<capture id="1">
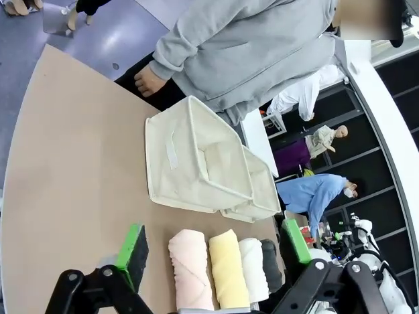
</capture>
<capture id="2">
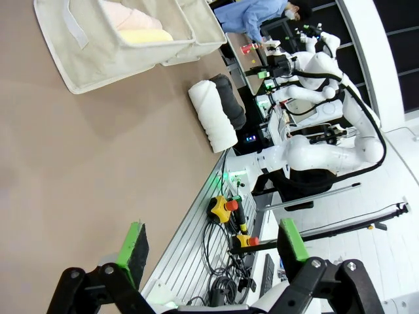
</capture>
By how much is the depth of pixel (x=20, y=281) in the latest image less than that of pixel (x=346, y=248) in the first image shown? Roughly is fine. 827 mm
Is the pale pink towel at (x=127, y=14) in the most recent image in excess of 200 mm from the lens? Yes
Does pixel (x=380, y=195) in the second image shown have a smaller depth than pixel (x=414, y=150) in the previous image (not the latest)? Yes
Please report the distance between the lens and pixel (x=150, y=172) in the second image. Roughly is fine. 457 mm
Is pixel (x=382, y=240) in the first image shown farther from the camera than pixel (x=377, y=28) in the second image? Yes
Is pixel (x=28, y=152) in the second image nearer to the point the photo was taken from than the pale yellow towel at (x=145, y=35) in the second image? Yes
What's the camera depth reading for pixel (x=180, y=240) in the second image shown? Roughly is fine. 688 mm
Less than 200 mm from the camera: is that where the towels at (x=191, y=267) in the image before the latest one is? No
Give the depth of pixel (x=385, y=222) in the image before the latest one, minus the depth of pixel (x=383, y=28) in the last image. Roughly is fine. 580 mm
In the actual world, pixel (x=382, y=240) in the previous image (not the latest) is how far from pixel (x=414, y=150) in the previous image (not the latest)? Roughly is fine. 1716 mm
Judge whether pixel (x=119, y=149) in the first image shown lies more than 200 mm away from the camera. Yes
